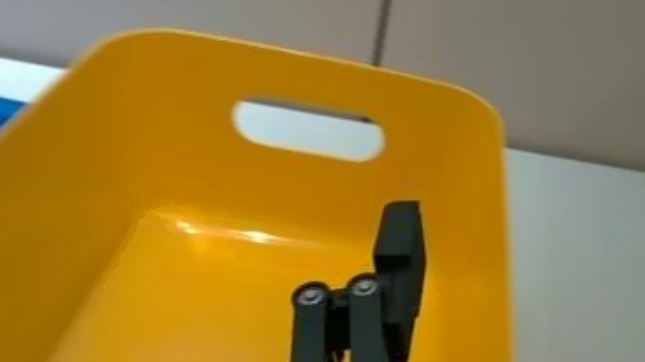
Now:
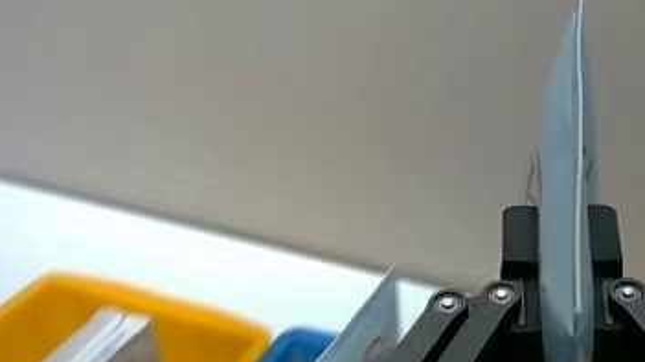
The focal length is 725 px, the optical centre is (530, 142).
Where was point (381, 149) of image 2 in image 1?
out of view
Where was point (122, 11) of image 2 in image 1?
out of view
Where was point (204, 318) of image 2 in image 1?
out of view
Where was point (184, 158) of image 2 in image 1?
out of view
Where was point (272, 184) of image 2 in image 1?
out of view
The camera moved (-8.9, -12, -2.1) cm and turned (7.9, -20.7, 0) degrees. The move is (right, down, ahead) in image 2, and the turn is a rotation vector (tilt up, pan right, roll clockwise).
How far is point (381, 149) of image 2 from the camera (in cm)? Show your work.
Same point in image 1: out of view, so can't triangulate
Depth by eye ≈ 55.6 cm
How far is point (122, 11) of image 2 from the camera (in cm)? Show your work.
Same point in image 1: out of view, so can't triangulate
Depth by eye ≈ 56.6 cm
